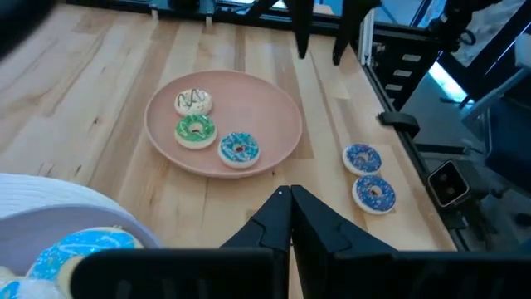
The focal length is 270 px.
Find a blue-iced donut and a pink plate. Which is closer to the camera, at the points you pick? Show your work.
Blue-iced donut: at (373, 192), depth ≈ 31.2 cm
Pink plate: at (255, 109), depth ≈ 38.6 cm
Depths: 31.2 < 38.6
Closer to the camera: blue-iced donut
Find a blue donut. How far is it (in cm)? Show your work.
Position in the image: (238, 144)
Edges: (220, 147), (258, 147)
Span in pixels = 258 - 220 = 38 px
Real span ≈ 4.4 cm
Distance = focal length · real span / span in pixels = 270 · 4.4 / 38 = 31.3 cm
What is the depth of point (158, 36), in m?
0.497
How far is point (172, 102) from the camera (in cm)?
35.9
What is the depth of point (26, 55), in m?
0.403
